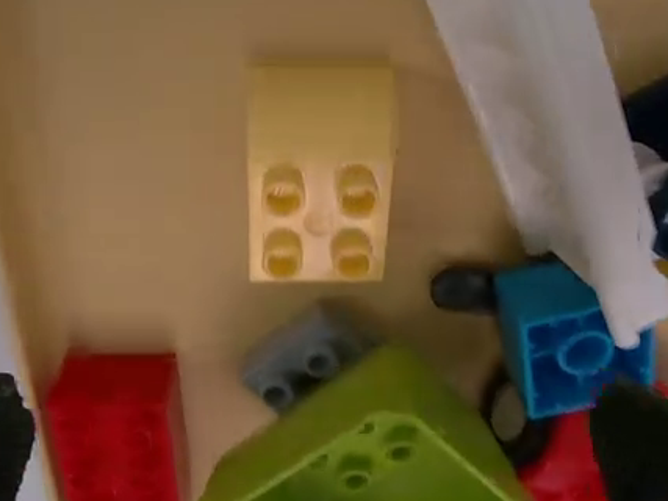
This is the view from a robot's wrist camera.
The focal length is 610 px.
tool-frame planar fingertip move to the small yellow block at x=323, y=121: right: 0.004 metres, up: 0.027 metres
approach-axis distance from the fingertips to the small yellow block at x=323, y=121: 0.057 metres
